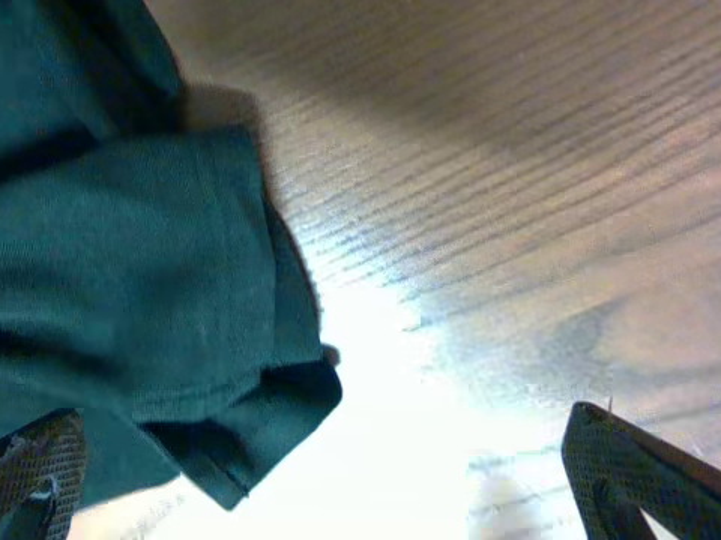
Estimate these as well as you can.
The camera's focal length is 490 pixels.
Q: how far apart the clothes at column 69, row 284 and the surface at column 317, row 134
A: 9.8 centimetres.
Q: Estimate how far from the lens the clothes at column 69, row 284 is.
A: 15.7 centimetres.
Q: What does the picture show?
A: A folded, dark teal green piece of fabric lies on a wood-grain surface with bright glare, with dark gripper fingers at the bottom corners.
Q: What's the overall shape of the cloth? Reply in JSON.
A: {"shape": "irregular"}
Q: Roughly how far is the surface at column 244, row 317 from the surface at column 149, row 26 in the actual scene?
A: 10.1 centimetres.
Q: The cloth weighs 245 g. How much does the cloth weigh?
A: The cloth weighs 245 g.
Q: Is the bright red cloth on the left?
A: There is a cloth on the left, but it is dark teal green, not bright red.
